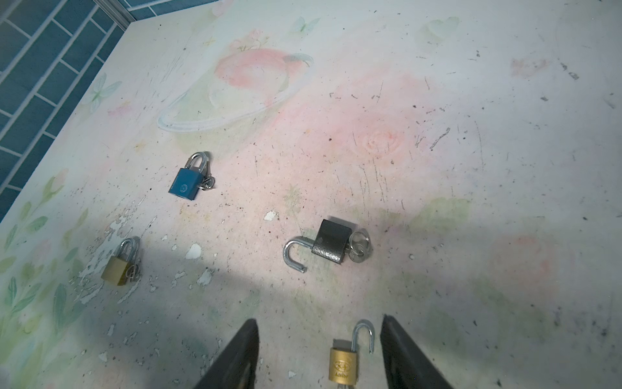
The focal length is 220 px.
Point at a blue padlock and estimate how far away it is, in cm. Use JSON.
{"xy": [193, 179], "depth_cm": 27.7}
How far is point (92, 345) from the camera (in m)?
0.25
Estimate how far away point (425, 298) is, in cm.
17.3
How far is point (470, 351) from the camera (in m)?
0.15
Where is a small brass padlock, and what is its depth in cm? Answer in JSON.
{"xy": [121, 270], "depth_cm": 26.7}
